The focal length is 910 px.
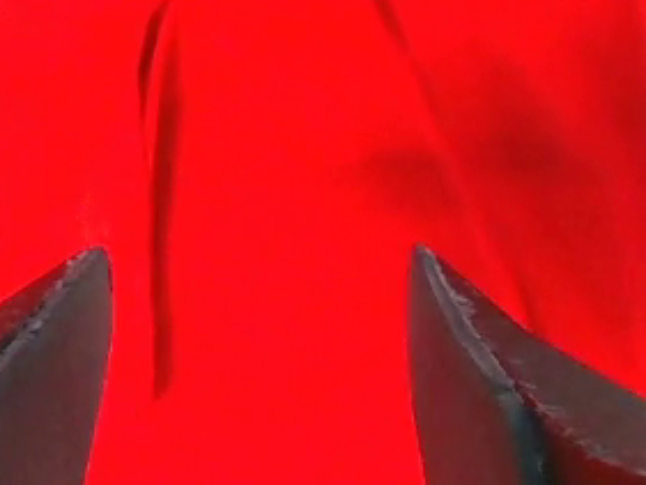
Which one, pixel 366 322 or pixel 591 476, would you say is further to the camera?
pixel 366 322

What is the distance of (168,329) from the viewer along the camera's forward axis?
24.4cm

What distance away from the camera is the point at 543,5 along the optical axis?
0.236m

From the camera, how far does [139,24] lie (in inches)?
9.08

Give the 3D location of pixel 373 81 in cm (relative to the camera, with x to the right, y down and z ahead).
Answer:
(1.3, -4.2, 23.6)

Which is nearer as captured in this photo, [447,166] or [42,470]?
[42,470]

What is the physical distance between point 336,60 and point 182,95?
41 millimetres

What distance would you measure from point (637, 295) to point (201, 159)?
125 mm

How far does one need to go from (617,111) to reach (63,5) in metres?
0.151

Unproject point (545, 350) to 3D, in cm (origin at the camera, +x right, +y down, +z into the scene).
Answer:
(2.5, 1.2, 10.3)

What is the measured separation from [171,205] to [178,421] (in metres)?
0.059

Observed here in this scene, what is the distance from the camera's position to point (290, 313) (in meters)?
0.245

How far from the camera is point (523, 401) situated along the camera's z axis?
0.286ft

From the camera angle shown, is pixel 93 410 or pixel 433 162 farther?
pixel 433 162

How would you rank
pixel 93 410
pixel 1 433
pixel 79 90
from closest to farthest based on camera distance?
pixel 1 433
pixel 93 410
pixel 79 90

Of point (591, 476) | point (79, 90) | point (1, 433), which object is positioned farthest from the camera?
point (79, 90)

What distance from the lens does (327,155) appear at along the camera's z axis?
0.239 m

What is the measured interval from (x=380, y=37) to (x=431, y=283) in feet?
0.397

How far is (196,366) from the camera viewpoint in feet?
0.806

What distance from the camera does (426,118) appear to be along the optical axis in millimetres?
239

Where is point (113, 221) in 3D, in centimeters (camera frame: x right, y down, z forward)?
(-5.6, -0.6, 24.0)

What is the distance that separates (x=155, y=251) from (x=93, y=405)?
0.348 feet

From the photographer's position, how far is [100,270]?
141 mm
